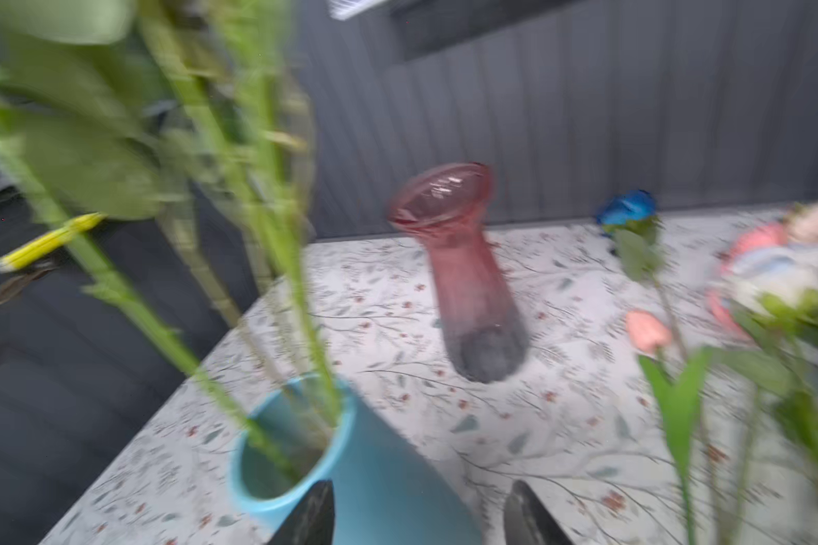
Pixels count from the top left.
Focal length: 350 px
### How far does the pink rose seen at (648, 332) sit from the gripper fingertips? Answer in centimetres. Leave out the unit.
35

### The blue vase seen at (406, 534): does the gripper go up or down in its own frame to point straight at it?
down

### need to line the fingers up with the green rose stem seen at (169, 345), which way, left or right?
left

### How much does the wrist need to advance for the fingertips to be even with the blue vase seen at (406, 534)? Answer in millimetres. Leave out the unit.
60

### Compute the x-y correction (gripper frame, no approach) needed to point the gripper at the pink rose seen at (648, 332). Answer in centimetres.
23 right and 10 down

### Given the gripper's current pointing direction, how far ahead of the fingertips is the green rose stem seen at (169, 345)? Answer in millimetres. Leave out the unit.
85

